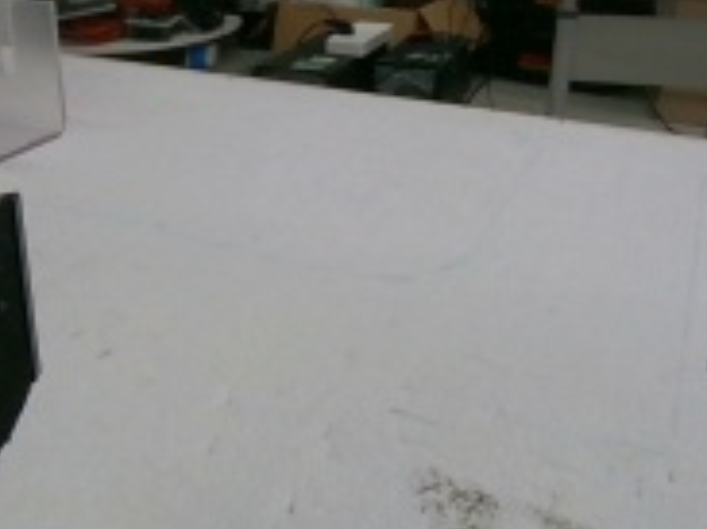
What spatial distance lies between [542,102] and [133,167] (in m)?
2.538

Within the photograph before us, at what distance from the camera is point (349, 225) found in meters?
0.323

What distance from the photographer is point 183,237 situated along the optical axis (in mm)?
310

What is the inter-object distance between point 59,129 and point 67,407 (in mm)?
230

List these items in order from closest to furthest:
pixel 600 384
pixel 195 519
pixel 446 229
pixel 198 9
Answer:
pixel 195 519 < pixel 600 384 < pixel 446 229 < pixel 198 9

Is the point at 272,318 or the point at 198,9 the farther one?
the point at 198,9

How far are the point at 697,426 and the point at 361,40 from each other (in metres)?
1.679

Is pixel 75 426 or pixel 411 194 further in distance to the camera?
pixel 411 194

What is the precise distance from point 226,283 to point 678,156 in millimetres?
233

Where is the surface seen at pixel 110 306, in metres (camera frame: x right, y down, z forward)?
(-0.078, 0.013, 0.263)

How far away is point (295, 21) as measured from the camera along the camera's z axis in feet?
8.678

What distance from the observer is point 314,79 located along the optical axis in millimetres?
1676

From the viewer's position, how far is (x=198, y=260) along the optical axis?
294mm

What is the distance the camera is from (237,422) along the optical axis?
0.216 meters

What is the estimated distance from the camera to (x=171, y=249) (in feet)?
0.988

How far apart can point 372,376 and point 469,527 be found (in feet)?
0.191

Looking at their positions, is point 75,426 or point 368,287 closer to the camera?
point 75,426

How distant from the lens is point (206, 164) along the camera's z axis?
379 mm

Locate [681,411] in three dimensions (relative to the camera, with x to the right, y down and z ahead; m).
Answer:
(0.084, 0.037, 0.227)

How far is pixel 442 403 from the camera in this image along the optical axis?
0.226 meters

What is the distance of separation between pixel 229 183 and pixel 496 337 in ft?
0.492

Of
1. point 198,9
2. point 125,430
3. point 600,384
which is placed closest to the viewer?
point 125,430

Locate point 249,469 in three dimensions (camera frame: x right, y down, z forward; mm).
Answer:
(-25, 48, 201)
